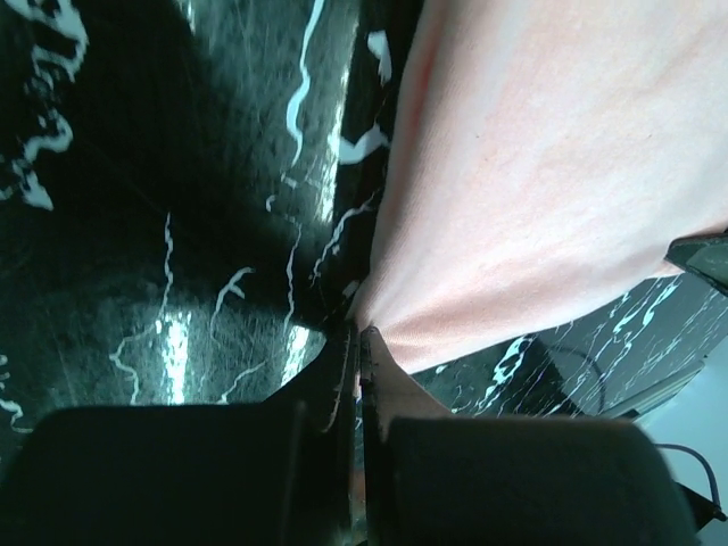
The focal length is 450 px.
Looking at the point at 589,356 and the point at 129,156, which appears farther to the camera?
the point at 589,356

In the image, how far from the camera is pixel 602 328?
0.30 m

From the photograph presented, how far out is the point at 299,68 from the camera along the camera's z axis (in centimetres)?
9.0

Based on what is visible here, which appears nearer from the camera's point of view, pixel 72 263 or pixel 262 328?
pixel 72 263

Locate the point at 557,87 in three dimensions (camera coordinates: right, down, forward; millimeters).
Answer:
(54, -53, 122)

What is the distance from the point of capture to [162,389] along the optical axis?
12.5 centimetres

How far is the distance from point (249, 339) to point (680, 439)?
908 mm

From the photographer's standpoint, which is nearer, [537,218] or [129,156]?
[129,156]

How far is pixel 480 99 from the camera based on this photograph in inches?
4.34

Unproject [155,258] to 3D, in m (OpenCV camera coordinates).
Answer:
(-0.047, -0.004, 0.099)

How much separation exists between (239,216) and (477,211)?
0.238 feet

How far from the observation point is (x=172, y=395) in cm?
12.9

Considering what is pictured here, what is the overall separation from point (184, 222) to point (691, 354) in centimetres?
67.9

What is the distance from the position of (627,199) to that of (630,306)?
0.524ft

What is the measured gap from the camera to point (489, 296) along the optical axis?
17.2 cm

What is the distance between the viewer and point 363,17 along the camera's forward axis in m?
0.09

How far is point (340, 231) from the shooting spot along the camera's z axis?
123mm
